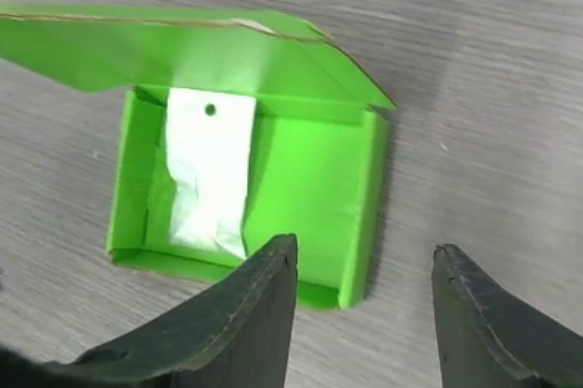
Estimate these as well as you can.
* **the paper box at column 320, row 128 lateral offset from jaws:** left 2.2 cm
* **the white paper slip at column 209, row 125 depth along approach from the jaw tips:** 11.0 cm
* **the paper box at column 320, row 128 distance along gripper axis:** 10.8 cm
